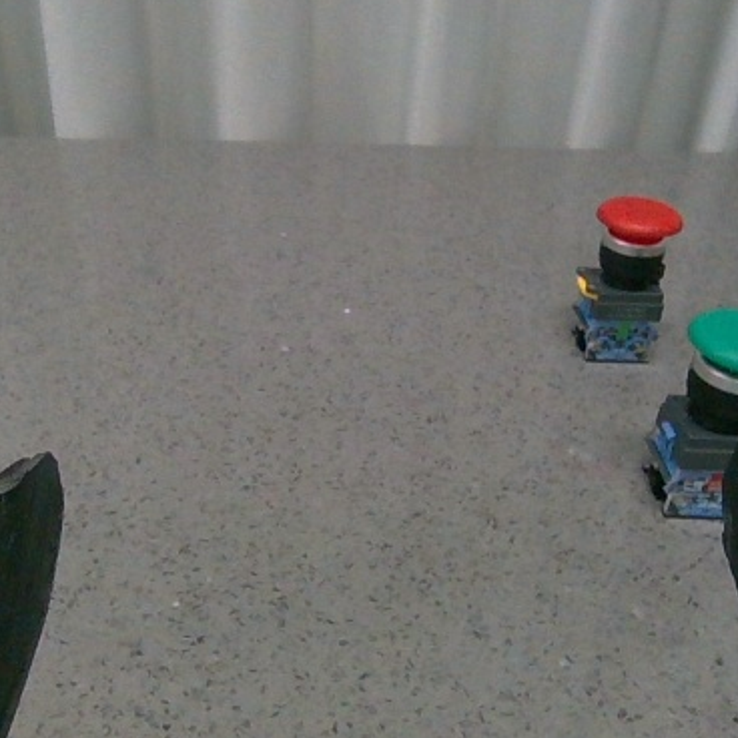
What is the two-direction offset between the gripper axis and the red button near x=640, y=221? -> 14.2 cm to the right, then 8.0 cm down
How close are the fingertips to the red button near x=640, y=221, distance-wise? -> 29.9 cm
